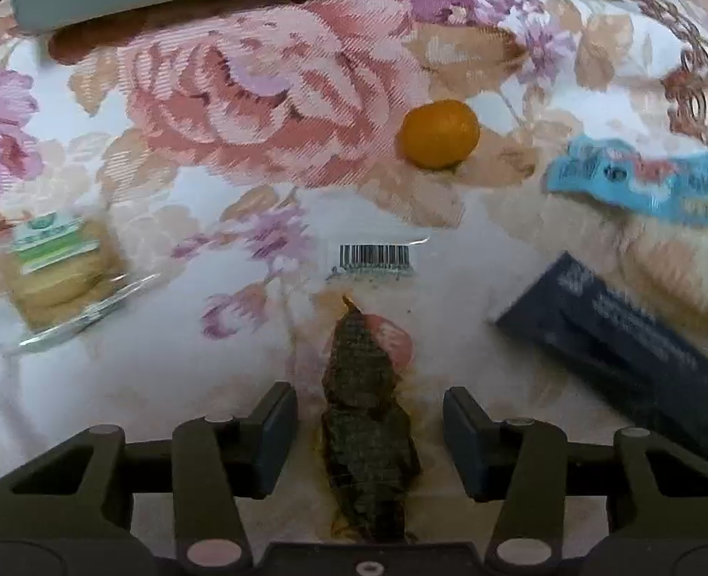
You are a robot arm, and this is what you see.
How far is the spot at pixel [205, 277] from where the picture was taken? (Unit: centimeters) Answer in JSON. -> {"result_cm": 19.4}
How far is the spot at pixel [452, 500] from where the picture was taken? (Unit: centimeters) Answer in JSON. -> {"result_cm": 14.3}
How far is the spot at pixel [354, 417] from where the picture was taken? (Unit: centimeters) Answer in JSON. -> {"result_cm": 14.5}
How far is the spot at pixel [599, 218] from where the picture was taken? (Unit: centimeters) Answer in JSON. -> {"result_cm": 22.1}
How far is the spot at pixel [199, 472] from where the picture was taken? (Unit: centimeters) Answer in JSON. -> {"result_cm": 8.1}
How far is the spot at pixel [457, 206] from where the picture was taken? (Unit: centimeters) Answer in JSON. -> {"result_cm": 22.4}
